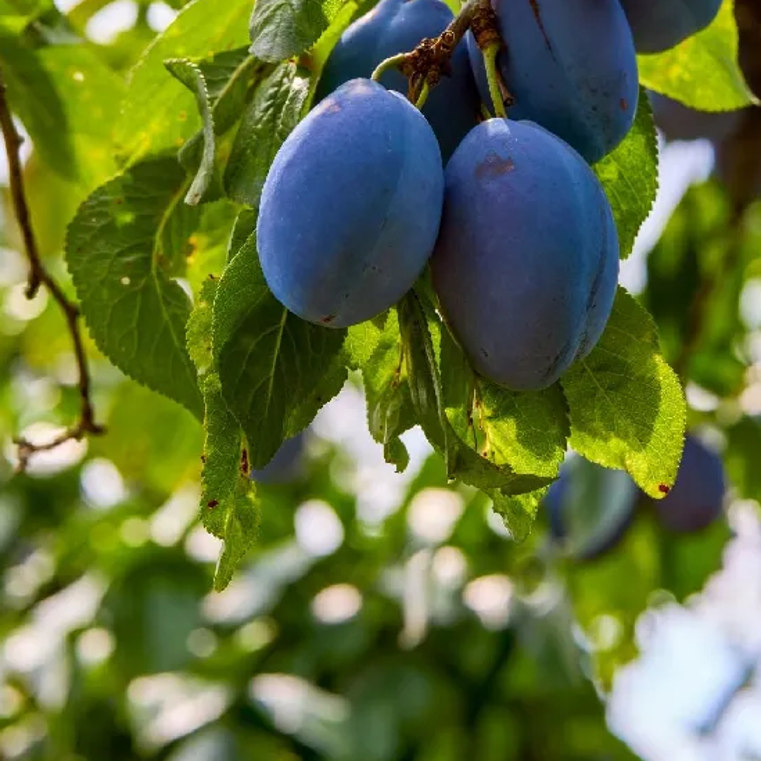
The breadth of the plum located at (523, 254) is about 3.1 centimetres.
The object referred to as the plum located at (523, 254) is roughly 4.5 centimetres long.
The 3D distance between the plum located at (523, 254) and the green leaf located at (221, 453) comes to 6.9 centimetres.
